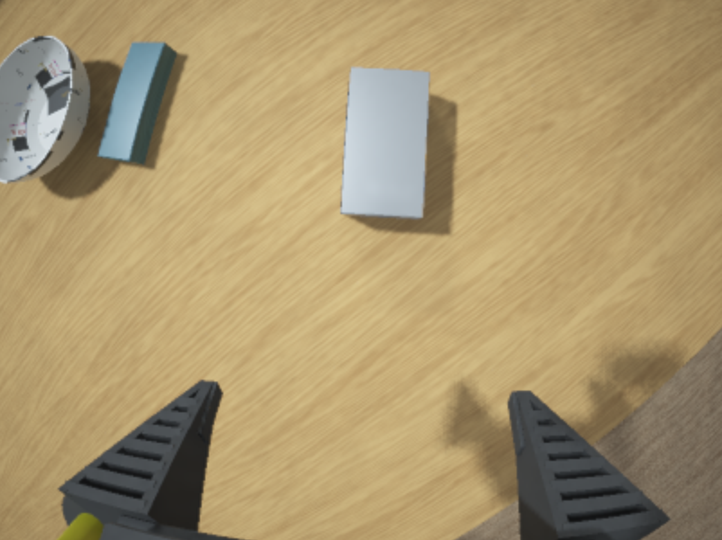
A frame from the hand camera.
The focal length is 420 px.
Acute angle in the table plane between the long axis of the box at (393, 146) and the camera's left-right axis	88 deg
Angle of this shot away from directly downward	6 deg
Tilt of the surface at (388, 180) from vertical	90 deg
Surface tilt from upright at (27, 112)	45 deg
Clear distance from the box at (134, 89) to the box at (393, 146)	150 mm
